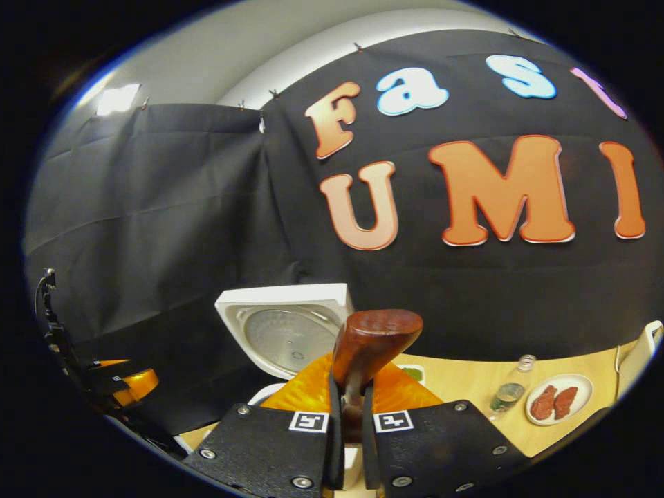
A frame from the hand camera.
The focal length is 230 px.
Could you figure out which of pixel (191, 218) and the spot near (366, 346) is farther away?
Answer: pixel (191, 218)
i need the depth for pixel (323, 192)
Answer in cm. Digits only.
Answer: 82.8
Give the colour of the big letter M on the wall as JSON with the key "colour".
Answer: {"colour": "orange"}
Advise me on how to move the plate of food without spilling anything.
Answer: Hold it by the rim and keep it level.
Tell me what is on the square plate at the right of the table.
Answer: The plate is round; it holds two reddish-brown pieces of food.
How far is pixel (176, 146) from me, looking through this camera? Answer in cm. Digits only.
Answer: 71.0
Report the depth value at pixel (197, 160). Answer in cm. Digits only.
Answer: 78.5
